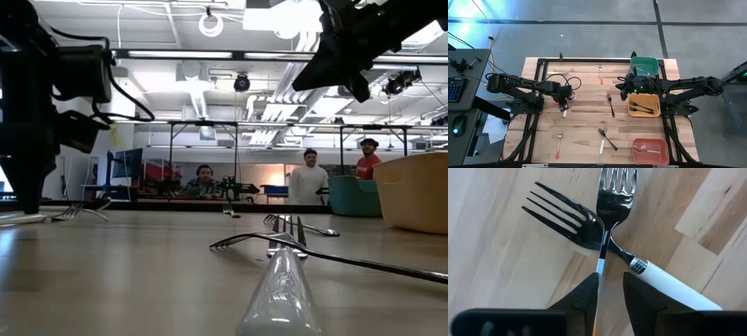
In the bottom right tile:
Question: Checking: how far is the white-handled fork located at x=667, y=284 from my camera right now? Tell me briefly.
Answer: Close to 10.3cm.

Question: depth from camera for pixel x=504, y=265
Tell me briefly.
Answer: Roughly 9.8cm.

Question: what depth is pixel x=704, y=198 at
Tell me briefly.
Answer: Roughly 9.5cm.

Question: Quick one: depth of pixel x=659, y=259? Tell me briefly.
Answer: Pixel x=659, y=259 sits about 10.4cm away.

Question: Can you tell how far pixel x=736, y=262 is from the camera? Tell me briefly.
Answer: Roughly 10.9cm.

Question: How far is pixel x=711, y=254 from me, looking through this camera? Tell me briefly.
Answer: It's 10.6cm away.

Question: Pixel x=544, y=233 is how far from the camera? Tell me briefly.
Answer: About 9.4cm from the camera.

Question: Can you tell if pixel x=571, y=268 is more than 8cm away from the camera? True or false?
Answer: true

